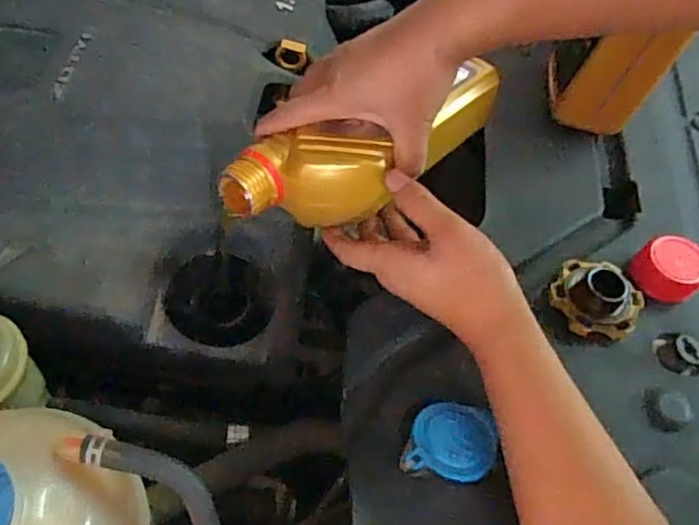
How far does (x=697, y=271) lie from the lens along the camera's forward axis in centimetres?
46.5

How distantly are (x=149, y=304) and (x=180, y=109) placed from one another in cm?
19.0

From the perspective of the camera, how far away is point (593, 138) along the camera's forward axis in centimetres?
55.6

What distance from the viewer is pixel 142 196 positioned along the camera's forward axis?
52.3 centimetres

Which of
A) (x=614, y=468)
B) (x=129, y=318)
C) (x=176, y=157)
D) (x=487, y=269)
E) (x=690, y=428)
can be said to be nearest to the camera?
(x=614, y=468)

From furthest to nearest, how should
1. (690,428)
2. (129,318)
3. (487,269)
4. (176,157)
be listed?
(176,157)
(129,318)
(690,428)
(487,269)

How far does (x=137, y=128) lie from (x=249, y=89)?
122mm

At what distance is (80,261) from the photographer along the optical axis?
0.48 metres

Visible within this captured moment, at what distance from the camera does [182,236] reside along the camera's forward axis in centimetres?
51.5

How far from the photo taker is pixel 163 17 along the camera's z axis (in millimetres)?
641

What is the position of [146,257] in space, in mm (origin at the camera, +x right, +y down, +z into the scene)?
(-177, -5, 500)

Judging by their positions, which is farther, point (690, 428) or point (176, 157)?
point (176, 157)

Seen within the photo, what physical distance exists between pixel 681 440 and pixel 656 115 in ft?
1.05

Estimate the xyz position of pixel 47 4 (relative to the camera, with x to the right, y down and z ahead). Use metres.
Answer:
(-0.321, -0.274, 0.612)

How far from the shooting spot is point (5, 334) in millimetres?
426

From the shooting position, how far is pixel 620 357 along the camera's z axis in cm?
44.4

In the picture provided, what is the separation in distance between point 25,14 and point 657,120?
63.0 centimetres

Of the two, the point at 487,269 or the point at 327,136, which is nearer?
the point at 487,269

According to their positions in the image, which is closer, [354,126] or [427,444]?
[427,444]

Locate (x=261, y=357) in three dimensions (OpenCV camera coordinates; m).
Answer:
(-0.078, 0.083, 0.513)

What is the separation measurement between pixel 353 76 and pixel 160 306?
0.24m

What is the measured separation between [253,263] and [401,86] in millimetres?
225

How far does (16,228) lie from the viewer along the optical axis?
0.49 m
